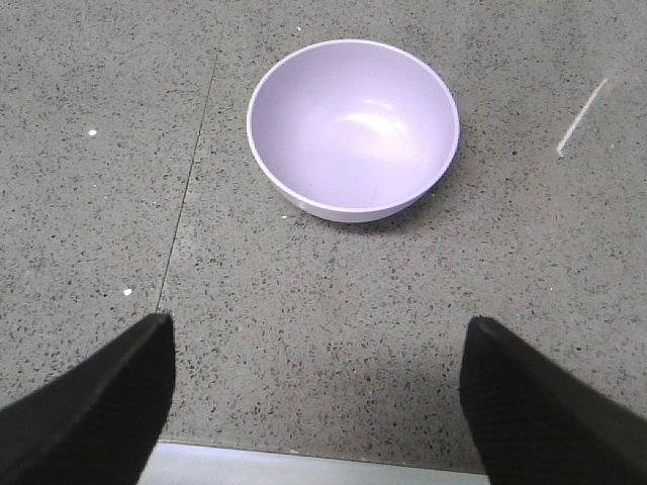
fingertip-to-bowl at 355,127 distance (m) ... 0.265
